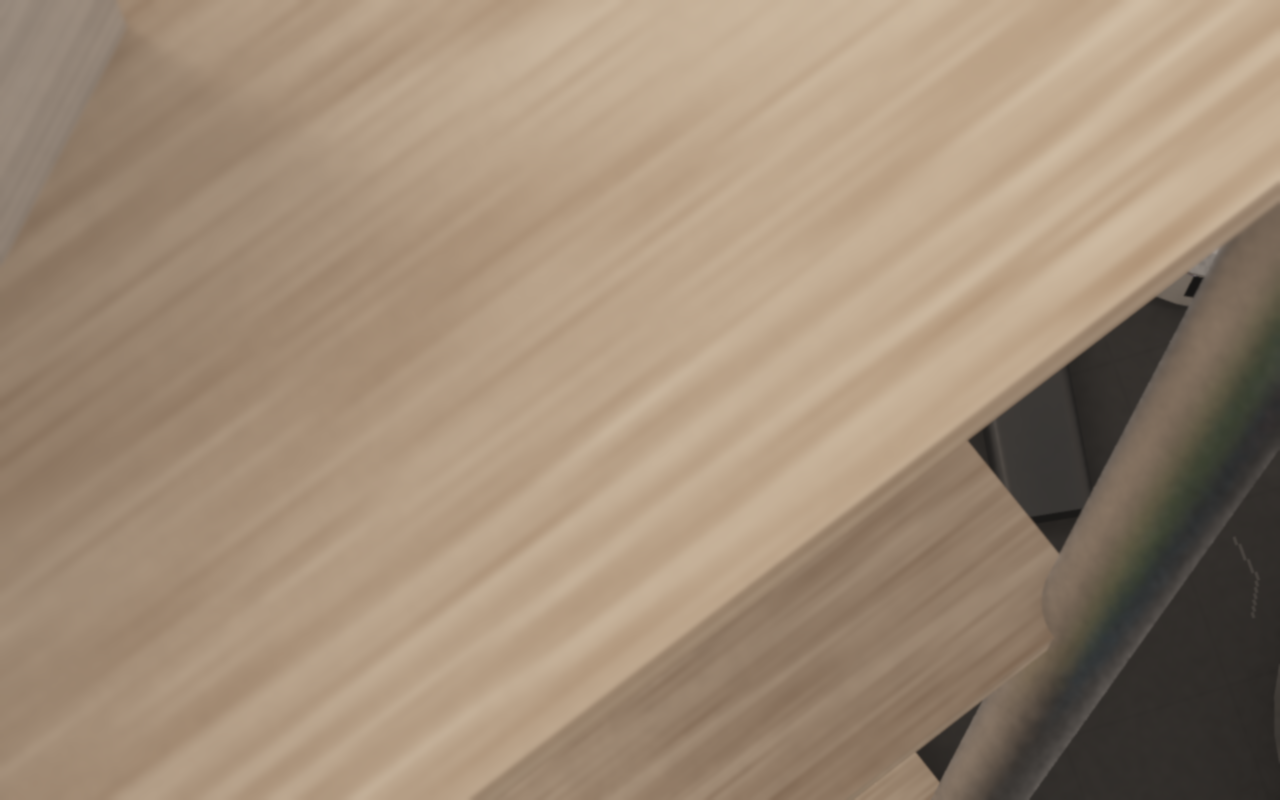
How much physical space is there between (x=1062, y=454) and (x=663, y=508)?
1.790 ft

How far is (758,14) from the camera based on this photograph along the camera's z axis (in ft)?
1.115

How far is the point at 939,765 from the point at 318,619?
21.50 inches

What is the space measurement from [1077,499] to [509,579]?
0.547 metres

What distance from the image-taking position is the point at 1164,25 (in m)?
0.340

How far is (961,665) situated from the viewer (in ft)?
1.943

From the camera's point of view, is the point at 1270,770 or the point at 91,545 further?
the point at 1270,770

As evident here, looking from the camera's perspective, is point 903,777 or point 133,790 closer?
point 133,790

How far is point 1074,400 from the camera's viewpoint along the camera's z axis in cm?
87.3

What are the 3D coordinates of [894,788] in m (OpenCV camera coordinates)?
(0.054, 0.082, 0.851)

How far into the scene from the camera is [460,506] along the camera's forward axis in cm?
33.1

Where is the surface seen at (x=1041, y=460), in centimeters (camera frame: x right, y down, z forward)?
(8.6, 1.3, 86.9)

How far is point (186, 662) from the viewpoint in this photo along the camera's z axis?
0.328 m

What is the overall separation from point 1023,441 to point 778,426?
1.779 ft

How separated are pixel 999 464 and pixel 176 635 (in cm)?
55.3

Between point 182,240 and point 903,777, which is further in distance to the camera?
point 903,777

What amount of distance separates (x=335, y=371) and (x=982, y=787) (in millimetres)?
430

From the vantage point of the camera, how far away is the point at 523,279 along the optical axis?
0.335 metres

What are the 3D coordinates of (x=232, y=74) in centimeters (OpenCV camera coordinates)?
(-3.4, -2.7, 33.9)

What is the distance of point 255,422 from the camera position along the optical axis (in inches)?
13.08

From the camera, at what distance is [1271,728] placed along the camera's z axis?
86.5cm
